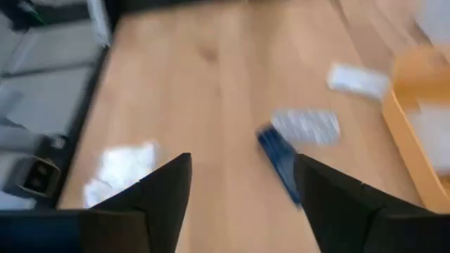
1. Which direction, left or right, aligns the end effector with the flat white sachet?
Pretty sure it's right.
2. By how much should the gripper move forward to bring its tips level with the flat white sachet?
Estimated 25.6cm.
